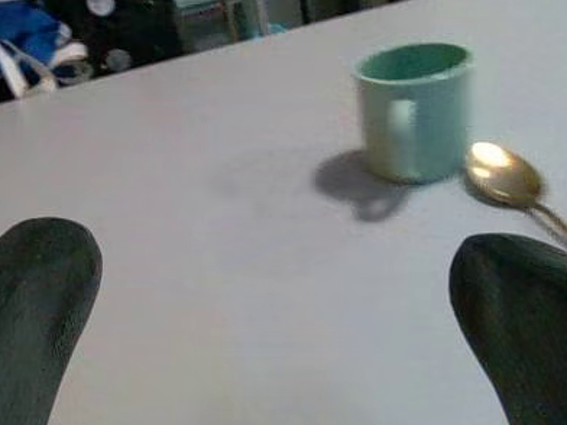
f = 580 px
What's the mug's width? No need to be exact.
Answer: About 69 millimetres.
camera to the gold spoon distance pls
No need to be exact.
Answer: About 371 millimetres.
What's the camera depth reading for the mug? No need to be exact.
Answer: About 358 millimetres.
